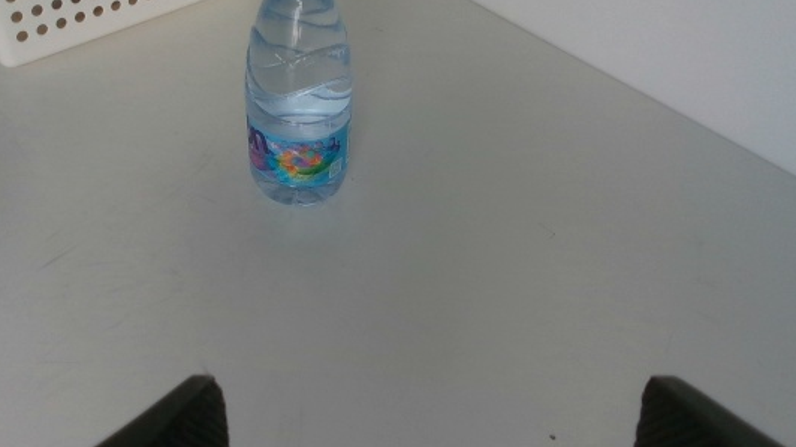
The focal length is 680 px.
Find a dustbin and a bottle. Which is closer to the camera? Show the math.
Dustbin: at (72, 3), depth ~ 52.7 cm
Bottle: at (298, 108), depth ~ 39.8 cm
Comparison: 39.8 < 52.7
Closer to the camera: bottle
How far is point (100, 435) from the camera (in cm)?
33.3
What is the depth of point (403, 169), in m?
0.491
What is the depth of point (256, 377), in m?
0.367
